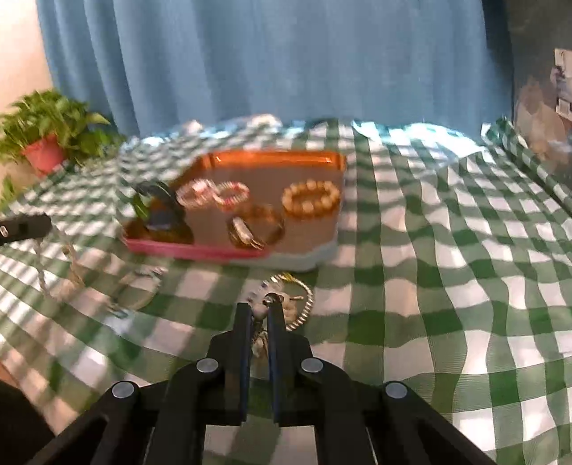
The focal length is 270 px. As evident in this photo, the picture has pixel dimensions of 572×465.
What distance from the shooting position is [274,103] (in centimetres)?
57.0

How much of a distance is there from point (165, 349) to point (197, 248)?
103 mm

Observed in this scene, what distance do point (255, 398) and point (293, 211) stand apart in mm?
207

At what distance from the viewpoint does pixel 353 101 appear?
494mm

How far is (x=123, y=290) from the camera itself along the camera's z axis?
0.233 metres

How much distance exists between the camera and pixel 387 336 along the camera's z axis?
0.558 feet

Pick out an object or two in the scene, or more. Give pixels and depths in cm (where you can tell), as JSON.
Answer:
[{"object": "mixed bead strand", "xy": [287, 295]}, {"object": "potted plant", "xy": [47, 139], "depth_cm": 51.0}, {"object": "blue curtain", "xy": [261, 28], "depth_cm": 46.4}]

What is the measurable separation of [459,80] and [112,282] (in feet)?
2.109

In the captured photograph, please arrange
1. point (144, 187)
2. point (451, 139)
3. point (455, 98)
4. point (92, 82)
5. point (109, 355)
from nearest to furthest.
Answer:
point (109, 355)
point (144, 187)
point (455, 98)
point (451, 139)
point (92, 82)

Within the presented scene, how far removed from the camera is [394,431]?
0.052 meters

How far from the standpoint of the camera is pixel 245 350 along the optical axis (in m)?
0.086

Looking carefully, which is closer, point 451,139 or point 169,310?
point 169,310

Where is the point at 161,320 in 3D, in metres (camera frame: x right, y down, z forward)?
(-0.103, 0.073, 0.203)

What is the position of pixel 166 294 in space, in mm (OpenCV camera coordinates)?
(-107, 56, 227)

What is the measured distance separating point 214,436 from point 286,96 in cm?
57.1

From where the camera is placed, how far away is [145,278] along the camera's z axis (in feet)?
0.802

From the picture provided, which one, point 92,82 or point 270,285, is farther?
point 92,82

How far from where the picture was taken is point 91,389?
0.146m
